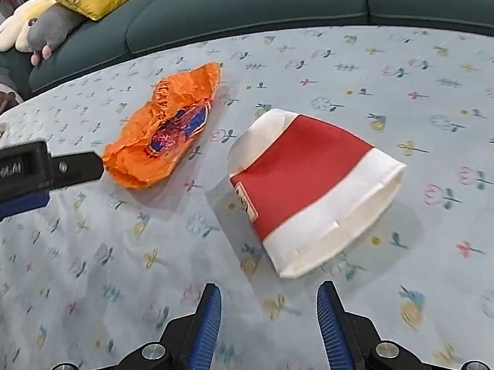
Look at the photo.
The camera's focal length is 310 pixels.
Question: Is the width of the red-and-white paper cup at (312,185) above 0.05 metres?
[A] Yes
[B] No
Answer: A

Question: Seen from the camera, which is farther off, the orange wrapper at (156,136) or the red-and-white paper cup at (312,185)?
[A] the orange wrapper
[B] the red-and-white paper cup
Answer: A

